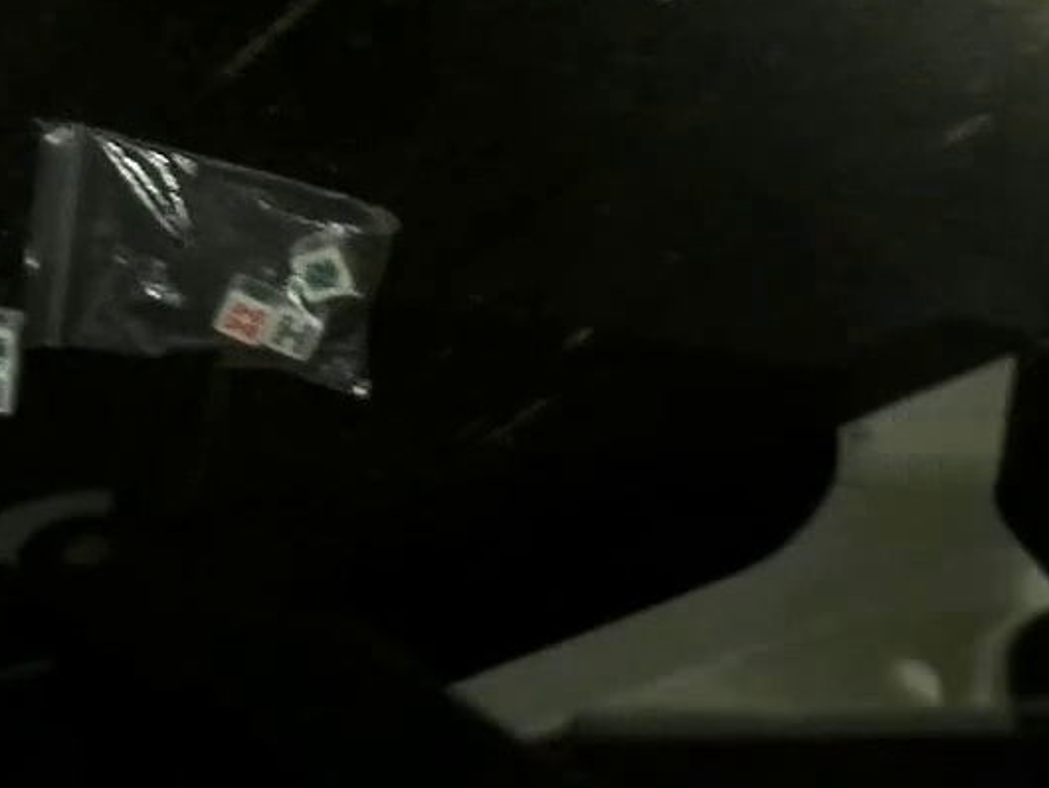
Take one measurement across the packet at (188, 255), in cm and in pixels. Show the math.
True span ≈ 11.6 cm
Edges: (28, 231), (378, 284)
Span in the image = √((378 − 28)² + (284 − 231)²) = 354 px
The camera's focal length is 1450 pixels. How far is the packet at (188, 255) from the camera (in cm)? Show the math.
Depth = focal length × true span ÷ span in the image = 1450 × 11.6 ÷ 354 = 47.5 cm
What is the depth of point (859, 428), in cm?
48.2
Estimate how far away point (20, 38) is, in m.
0.45
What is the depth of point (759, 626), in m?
0.42
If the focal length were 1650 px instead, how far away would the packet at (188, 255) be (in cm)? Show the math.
Depth = focal length × true span ÷ span in the image = 1650 × 11.6 ÷ 354 = 54.1 cm
